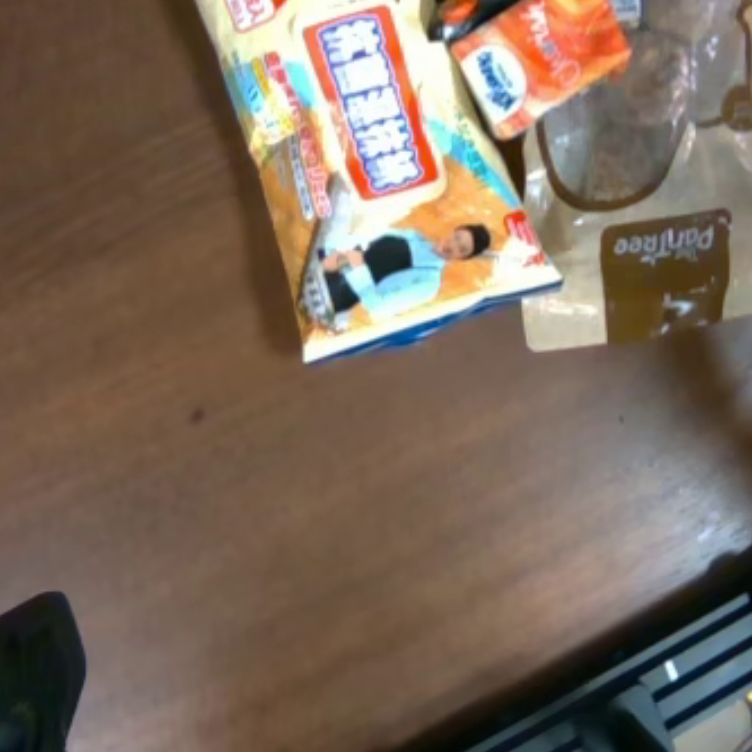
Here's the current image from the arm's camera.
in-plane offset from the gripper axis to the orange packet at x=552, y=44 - right 5 cm; up 6 cm
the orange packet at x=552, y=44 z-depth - 35 cm
